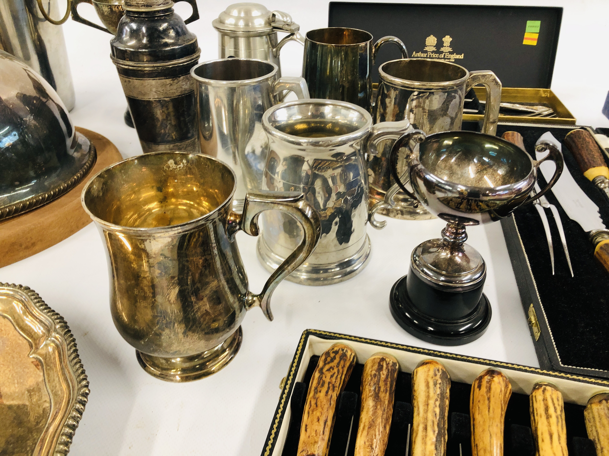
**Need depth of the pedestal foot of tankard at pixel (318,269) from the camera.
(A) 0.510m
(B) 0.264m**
(A)

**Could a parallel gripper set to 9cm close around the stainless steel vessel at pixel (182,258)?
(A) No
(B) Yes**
(A)

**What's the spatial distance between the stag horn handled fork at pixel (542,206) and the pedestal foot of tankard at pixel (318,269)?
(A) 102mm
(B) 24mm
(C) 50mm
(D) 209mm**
(D)

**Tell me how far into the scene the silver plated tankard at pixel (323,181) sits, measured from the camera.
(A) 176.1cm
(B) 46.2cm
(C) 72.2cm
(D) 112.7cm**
(B)

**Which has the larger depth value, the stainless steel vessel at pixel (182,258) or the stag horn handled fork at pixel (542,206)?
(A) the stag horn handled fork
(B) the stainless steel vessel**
(A)

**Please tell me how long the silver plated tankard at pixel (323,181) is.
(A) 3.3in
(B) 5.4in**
(B)

